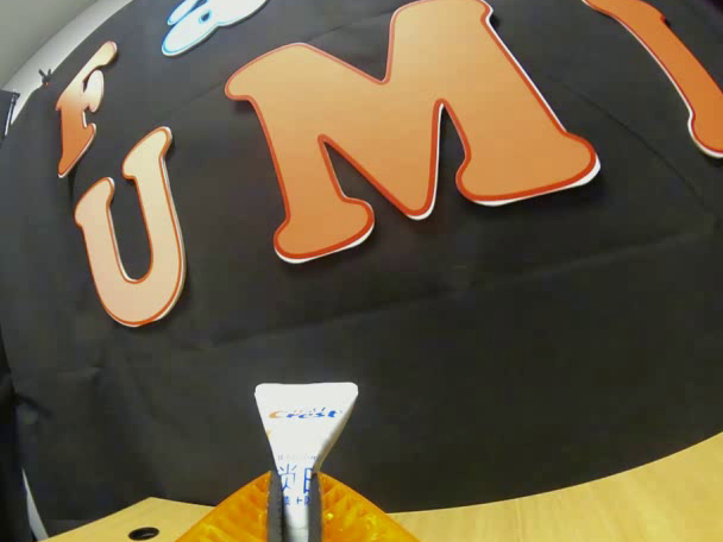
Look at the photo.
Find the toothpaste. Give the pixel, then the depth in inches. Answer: x=303, y=432, 5.8 inches
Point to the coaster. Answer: No coaster visible
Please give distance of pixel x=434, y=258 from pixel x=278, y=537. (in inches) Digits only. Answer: 12.9
